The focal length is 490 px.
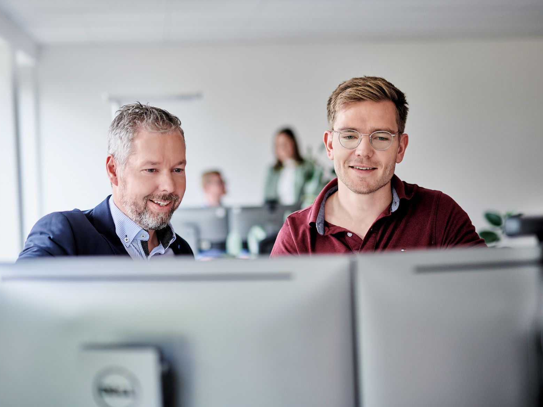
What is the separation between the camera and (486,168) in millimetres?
6544

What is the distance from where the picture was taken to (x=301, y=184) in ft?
17.5

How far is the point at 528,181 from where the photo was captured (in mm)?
6639

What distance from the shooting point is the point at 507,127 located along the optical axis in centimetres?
653

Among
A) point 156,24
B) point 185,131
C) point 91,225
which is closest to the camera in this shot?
point 91,225

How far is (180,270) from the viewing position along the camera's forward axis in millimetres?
698

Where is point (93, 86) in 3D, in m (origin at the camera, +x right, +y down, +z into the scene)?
(-2.14, -1.41, 5.87)

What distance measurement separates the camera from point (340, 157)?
1.40m

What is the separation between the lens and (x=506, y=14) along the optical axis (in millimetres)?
5294

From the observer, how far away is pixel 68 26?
5.01 meters

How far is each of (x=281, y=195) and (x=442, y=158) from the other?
230 cm

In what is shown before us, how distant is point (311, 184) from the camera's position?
511 cm

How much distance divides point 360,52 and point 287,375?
6.10 m

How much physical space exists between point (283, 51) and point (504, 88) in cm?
297

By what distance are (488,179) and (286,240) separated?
19.3 ft

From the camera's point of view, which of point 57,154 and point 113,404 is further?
point 57,154

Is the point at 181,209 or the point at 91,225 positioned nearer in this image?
the point at 91,225

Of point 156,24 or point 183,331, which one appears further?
point 156,24

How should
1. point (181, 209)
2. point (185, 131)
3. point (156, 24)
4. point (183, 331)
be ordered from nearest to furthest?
point (183, 331)
point (181, 209)
point (156, 24)
point (185, 131)

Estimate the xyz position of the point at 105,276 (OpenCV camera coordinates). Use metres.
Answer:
(-0.24, 0.11, 0.70)

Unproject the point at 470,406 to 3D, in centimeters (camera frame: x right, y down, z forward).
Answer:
(29, 29, 71)

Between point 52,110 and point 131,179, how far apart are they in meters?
5.08

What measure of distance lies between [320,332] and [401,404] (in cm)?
15
